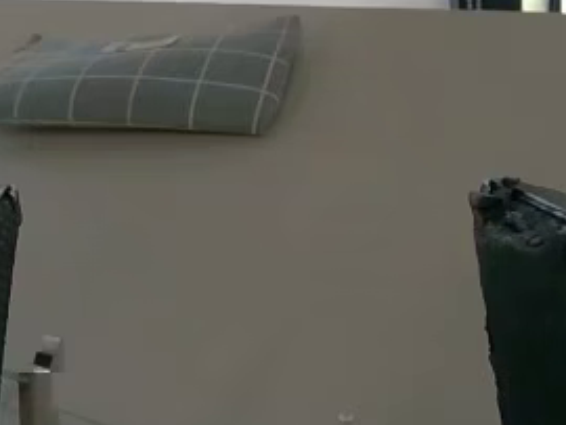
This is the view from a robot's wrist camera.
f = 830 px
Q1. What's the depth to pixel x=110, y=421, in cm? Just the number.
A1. 32.9

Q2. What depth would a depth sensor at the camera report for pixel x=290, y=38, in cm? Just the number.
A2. 53.0

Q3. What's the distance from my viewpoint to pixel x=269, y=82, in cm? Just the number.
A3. 49.3

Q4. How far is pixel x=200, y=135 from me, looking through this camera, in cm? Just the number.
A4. 49.6

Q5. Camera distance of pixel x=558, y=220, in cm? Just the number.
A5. 8.8

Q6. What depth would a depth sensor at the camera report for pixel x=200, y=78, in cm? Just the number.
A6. 49.5

